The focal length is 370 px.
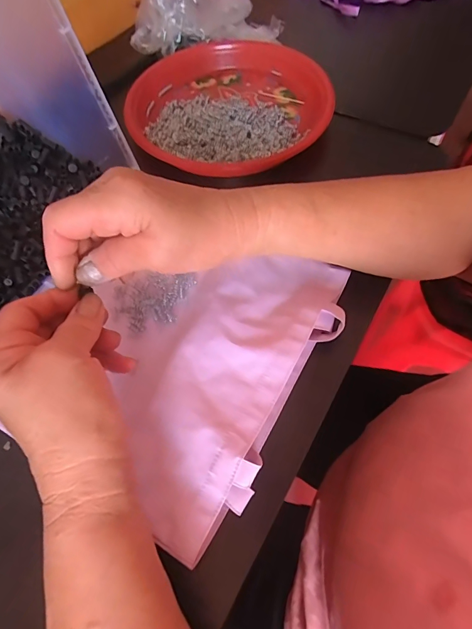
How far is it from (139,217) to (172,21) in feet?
1.368

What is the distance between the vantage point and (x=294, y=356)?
28.1cm

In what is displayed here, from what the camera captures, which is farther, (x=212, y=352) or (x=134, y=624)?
(x=212, y=352)

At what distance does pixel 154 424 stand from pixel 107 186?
0.162 m

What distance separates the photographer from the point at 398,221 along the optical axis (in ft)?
0.904

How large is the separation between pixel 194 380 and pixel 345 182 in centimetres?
18.9

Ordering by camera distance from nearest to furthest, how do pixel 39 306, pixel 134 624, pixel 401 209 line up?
pixel 134 624 < pixel 39 306 < pixel 401 209

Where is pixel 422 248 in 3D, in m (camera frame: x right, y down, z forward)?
(0.142, -0.050, 0.287)

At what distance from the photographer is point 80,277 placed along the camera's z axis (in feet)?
0.798

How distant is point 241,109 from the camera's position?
449 millimetres

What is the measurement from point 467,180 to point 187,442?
0.293 m

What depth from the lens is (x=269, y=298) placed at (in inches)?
12.50

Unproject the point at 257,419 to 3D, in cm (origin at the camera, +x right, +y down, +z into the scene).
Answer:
(1.5, 7.4, 26.2)

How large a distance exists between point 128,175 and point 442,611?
283 mm

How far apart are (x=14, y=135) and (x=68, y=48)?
130mm

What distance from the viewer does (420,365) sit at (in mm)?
661

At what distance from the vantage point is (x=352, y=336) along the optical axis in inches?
13.16

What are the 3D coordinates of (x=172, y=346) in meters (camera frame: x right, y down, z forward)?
(-0.052, 0.026, 0.307)

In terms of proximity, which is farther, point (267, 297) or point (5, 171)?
point (5, 171)

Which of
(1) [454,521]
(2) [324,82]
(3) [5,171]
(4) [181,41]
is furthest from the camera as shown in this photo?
(4) [181,41]

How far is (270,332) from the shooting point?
0.296 meters

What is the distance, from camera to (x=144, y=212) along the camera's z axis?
206 millimetres

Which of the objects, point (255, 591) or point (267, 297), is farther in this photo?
point (255, 591)
